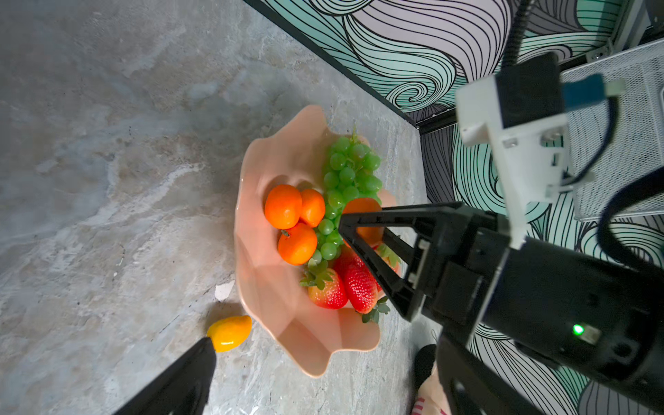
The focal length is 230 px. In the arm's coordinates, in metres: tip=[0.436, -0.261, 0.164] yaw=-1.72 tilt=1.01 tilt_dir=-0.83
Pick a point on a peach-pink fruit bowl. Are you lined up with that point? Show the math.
Peach-pink fruit bowl: pixel (314, 332)
Spot straight below the gripper: (195, 312)
Offset right in the image ≈ 0.102 m
Offset up in the image ≈ -0.023 m
Image right, in the arm's axes = (cos(yaw), sin(yaw)) = (cos(-1.72), sin(-1.72)) = (-0.149, -0.989)
Image up, in the arm's axes = (-sin(yaw), cos(yaw)) = (0.989, -0.149)
Move = offset right × image right + offset up × image up = 0.102 × (-0.149, -0.989) + (-0.023) × (0.989, -0.149) = (-0.038, -0.097) m
Target = tip + move = (0.436, -0.261) + (-0.038, -0.097) = (0.398, -0.358) m
Distance to move = √((-0.038)² + (-0.097)²) = 0.104 m
Lined up (within 0.02 m)? 0.104 ≥ 0.02, so no
